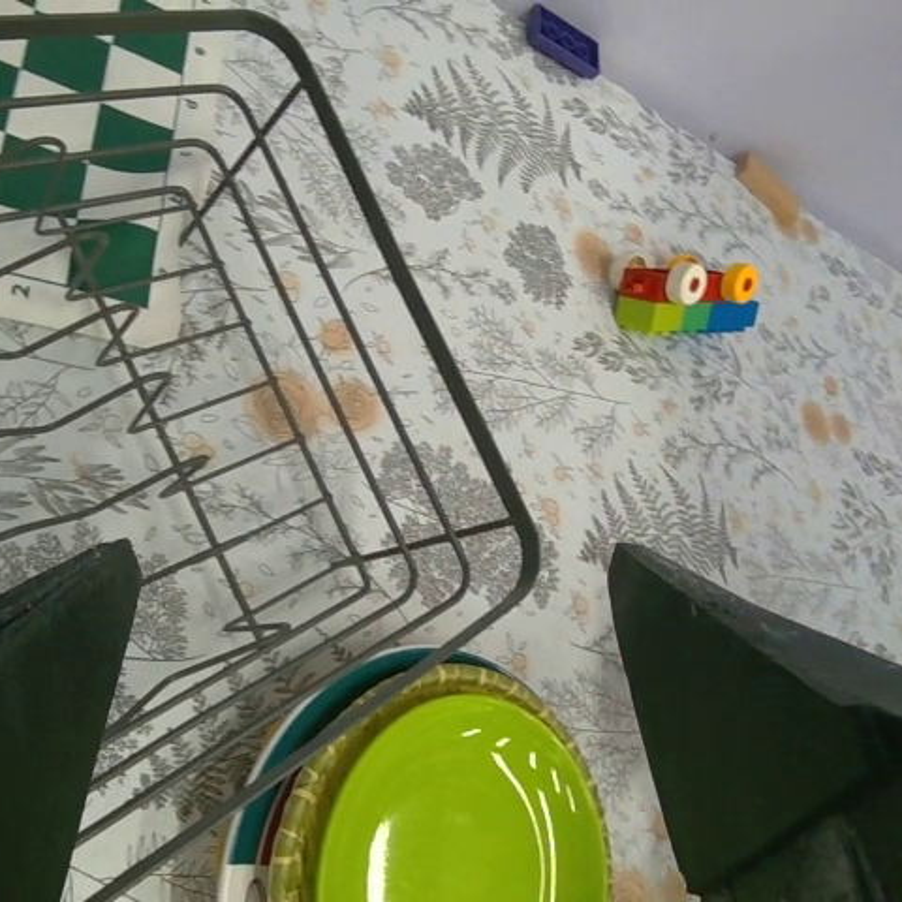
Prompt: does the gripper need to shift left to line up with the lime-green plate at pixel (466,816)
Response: No

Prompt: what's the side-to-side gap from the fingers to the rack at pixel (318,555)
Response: It comes to 1 inch to the left.

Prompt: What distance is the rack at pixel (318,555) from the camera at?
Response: 15 inches, roughly.

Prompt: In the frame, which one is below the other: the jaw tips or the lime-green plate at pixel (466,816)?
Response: The lime-green plate at pixel (466,816) appears below the jaw tips in the frame.

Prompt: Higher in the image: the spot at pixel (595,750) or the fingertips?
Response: In the image, the fingertips appear higher than the spot at pixel (595,750).

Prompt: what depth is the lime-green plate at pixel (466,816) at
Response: 14 inches from the camera.

